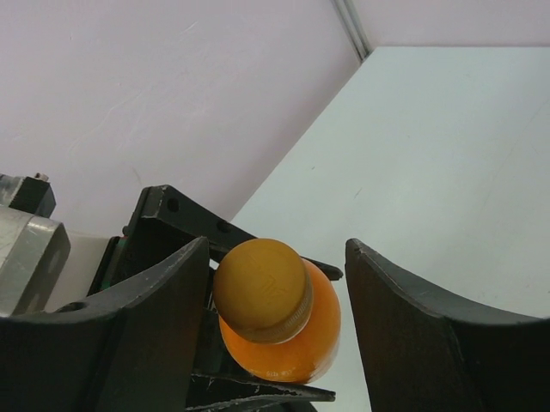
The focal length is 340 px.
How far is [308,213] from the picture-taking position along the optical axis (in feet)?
2.189

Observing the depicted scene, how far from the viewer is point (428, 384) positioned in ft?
0.224

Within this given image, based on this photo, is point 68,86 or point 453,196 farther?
point 68,86

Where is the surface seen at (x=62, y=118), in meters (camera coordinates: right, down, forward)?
(-0.375, -0.155, 0.576)

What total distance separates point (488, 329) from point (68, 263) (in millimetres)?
162

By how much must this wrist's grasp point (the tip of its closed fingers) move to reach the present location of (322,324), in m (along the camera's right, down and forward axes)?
(0.022, 0.038, 0.008)

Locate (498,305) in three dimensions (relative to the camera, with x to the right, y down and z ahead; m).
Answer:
(0.269, 0.119, 0.408)

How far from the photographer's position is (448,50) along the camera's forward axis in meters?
0.703

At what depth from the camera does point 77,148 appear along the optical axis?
60.6 centimetres

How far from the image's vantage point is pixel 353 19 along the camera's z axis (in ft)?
2.686

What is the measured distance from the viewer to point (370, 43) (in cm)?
86.2

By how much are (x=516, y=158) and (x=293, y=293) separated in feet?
1.708

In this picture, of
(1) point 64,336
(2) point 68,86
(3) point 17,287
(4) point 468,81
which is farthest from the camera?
(4) point 468,81

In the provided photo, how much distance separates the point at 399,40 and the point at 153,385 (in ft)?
2.943

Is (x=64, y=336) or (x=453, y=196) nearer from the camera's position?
(x=64, y=336)

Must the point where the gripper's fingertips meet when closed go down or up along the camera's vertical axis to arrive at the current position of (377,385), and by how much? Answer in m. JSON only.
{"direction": "down", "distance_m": 0.037}

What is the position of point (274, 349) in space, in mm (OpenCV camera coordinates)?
(-2, 64, 151)

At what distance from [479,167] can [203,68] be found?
543 millimetres

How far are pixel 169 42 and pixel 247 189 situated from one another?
37.2 cm

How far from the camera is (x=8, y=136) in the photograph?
0.541 m

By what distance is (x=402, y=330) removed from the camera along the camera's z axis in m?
0.080

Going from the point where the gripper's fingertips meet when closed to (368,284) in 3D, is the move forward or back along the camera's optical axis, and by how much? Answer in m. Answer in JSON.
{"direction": "back", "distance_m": 0.038}

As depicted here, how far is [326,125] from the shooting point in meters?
0.791

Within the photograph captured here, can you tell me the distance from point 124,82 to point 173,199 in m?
0.533

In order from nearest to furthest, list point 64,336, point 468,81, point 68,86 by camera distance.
point 64,336 → point 68,86 → point 468,81

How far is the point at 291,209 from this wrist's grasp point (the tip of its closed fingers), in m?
0.549

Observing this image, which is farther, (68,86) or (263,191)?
(263,191)
